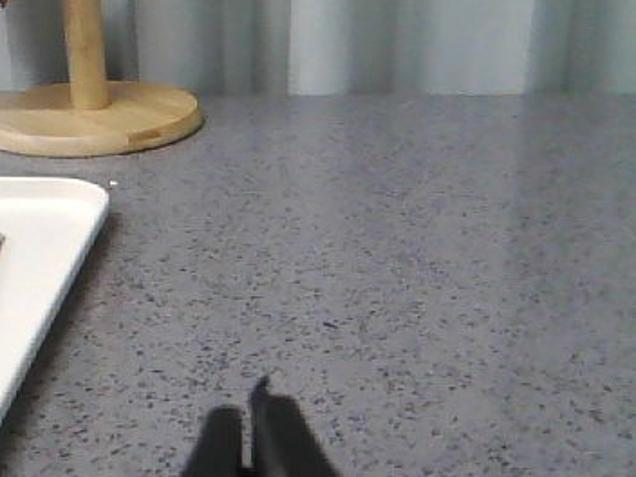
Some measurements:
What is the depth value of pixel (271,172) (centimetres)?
50.3 cm
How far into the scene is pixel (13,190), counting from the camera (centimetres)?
44.3 cm
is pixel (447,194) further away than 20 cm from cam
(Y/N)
Y
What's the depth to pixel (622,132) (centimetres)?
58.3 cm
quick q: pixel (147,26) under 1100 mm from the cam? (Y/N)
Y
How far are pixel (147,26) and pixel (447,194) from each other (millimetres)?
290 mm
